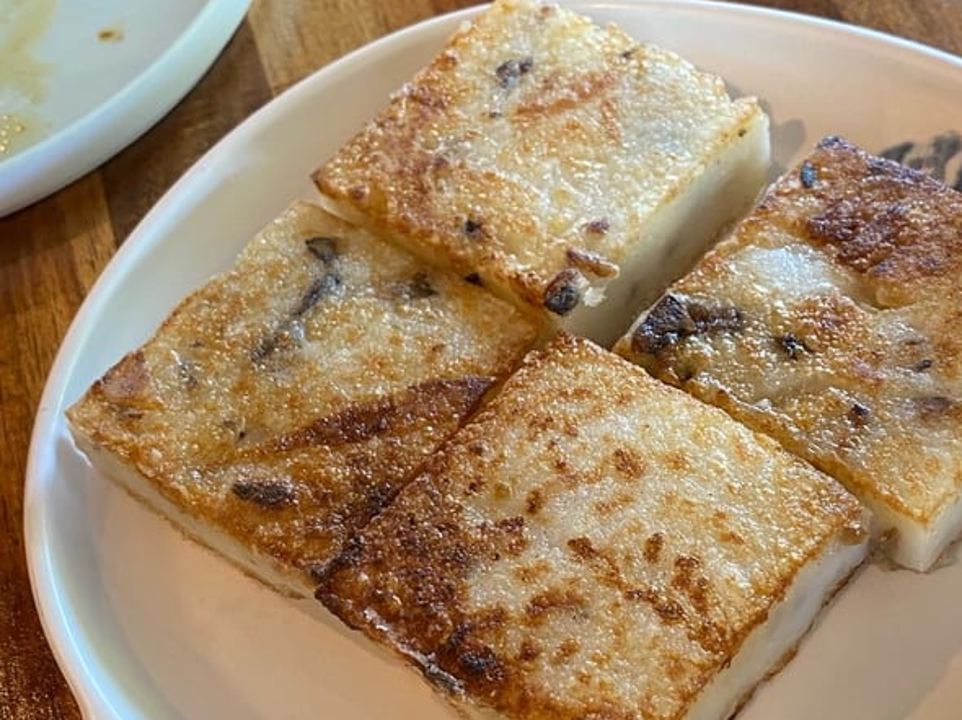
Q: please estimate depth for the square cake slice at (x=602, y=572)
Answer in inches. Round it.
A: Approximately 11 inches
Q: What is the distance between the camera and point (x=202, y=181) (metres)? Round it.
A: Approximately 0.34 metres
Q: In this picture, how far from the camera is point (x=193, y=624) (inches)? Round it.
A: Approximately 12 inches
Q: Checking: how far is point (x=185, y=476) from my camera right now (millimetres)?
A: Approximately 301 millimetres
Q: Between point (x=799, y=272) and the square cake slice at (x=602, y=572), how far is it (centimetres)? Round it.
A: Approximately 6 centimetres
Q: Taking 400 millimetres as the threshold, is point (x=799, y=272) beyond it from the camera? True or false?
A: False
